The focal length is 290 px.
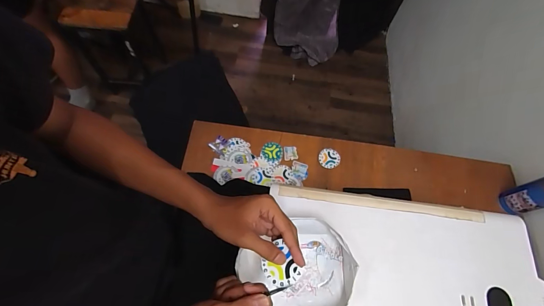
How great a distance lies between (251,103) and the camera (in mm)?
1822

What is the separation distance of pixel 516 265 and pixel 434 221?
154mm

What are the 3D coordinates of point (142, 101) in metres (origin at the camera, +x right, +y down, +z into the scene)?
(-0.758, -0.302, 1.714)

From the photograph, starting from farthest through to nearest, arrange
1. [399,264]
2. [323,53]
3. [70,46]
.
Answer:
[323,53] → [70,46] → [399,264]

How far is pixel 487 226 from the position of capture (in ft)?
1.842

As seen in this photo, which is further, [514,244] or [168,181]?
[514,244]

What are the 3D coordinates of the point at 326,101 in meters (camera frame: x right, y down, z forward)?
(0.341, -0.323, 1.829)

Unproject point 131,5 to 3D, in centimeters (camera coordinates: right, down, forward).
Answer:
(-63.2, -66.2, 130.8)

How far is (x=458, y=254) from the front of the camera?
21.27 inches

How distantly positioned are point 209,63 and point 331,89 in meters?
0.766

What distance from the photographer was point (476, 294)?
51.4 centimetres

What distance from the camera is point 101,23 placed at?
1245 mm

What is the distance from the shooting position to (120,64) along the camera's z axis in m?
1.675

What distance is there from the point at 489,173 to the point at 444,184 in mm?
141

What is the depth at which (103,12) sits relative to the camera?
1.263m

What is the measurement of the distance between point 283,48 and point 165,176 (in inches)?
68.44

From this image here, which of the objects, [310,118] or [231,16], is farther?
[231,16]

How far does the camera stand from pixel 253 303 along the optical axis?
0.358 m

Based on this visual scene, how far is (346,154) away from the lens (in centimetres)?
79.7

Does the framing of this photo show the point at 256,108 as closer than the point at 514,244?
No

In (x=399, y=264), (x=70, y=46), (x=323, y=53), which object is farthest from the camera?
(x=323, y=53)

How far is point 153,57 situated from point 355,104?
1236mm

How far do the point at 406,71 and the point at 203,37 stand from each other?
1.366 meters
